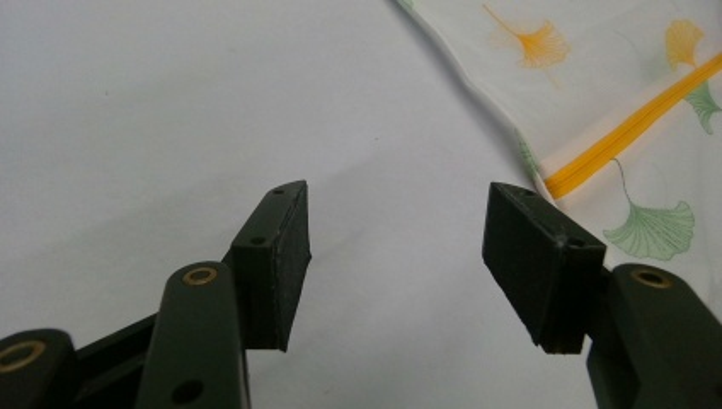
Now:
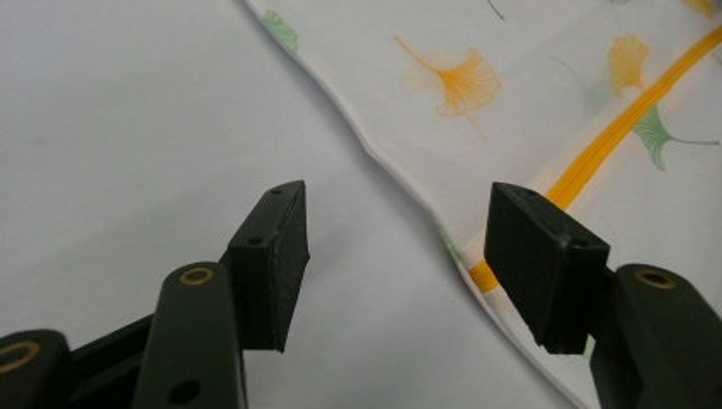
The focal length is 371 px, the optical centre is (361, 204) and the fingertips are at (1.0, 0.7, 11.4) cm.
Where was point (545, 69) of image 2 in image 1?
[609, 41]
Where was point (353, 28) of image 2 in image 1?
out of view
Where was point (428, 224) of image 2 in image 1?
[509, 143]
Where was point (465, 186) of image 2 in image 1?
[542, 119]
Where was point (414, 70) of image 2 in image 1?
[499, 32]
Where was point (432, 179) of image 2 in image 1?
[516, 110]
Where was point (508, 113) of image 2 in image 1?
[576, 71]
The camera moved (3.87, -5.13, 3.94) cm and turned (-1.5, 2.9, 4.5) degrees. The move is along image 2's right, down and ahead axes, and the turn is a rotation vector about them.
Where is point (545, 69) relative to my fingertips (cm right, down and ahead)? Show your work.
Match in image 1: (609, 41)
Lens distortion: small
With the camera's turn undone = (609, 41) rotated by (1.5, -2.9, -4.5) degrees = (572, 17)
Disparity in y = 17 - 69 = -52 px
Pixels from centre = 17 - 204 = -187 px
Depth = (focal length * move down - pixels from centre * move ahead) / disparity = (371 * (-5.13) - (-187) * 3.94) / (-52) = (-1903.23 - (-736.78)) / (-52) = -1166.45 / (-52) = 22.4 cm
Right of the camera ~ 11.3 cm
Down from the camera ~ -8.2 cm
Offset = (right, down, depth) - fingertips = (11.3, -8.2, 22.4) - (1.0, 0.7, 11.4) = (10.3, -8.9, 11.0) cm
Would closing now pinch that exact spot? no
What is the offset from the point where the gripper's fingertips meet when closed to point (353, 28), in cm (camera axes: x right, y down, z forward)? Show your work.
Match in image 1: out of view, so can't triangulate
Estimated depth ~ 19.1 cm
Right of the camera = (x - centre x) * depth / focal length = (353 - 361) * 19.1 / 371 = -0.4 cm
Down from the camera = (y - centre y) * depth / focal length = (28 - 204) * 19.1 / 371 = -9.1 cm
Offset = (right, down, depth) - fingertips = (-0.4, -9.1, 19.1) - (1.0, 0.7, 11.4) = (-1.4, -9.8, 7.7) cm
Would closing now pinch that exact spot? no
